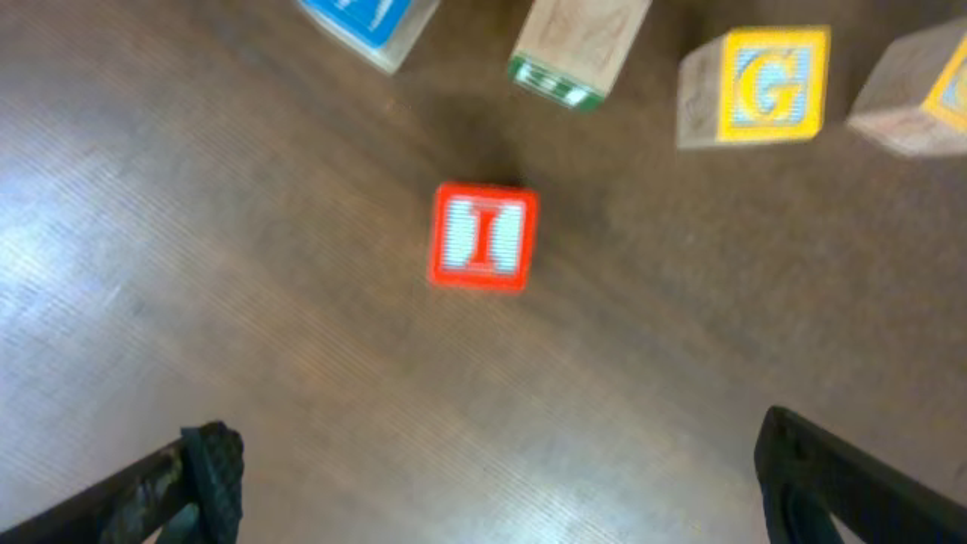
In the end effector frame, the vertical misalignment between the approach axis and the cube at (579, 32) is 7.2 cm up.
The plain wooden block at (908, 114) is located 16.9 cm from the end effector's fingertips.
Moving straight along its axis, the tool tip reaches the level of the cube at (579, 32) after 8.5 cm.
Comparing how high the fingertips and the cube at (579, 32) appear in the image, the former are lower.
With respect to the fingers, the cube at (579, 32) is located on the right.
